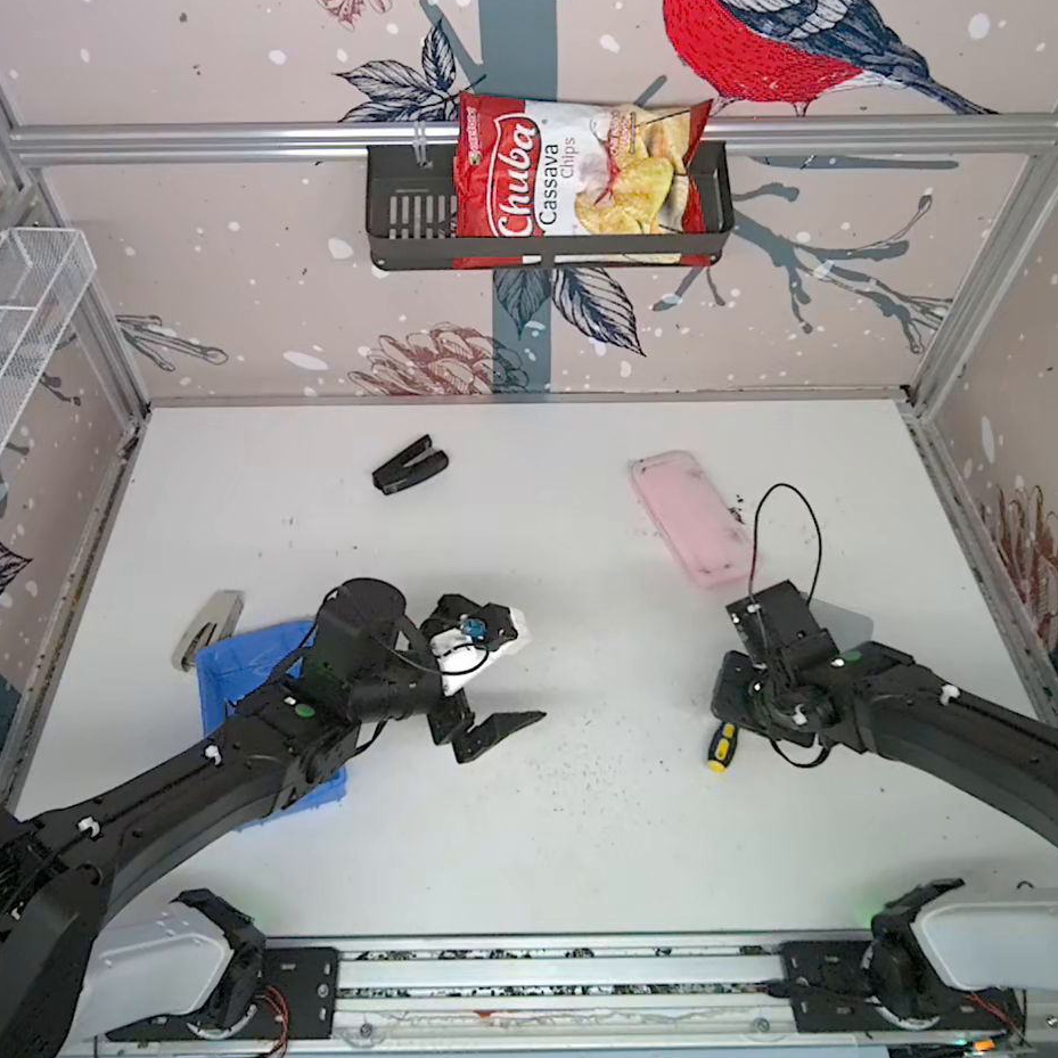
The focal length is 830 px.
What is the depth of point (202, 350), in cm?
121.2
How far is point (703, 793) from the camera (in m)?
0.870
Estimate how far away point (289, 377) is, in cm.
124.7
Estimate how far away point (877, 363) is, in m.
1.222
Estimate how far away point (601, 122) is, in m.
0.860
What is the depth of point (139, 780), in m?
0.519
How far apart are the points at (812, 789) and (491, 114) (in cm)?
78.8
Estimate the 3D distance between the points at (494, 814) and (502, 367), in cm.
63.8
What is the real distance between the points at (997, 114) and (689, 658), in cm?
71.9
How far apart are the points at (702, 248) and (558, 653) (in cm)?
48.8
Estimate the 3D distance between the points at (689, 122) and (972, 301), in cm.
52.9
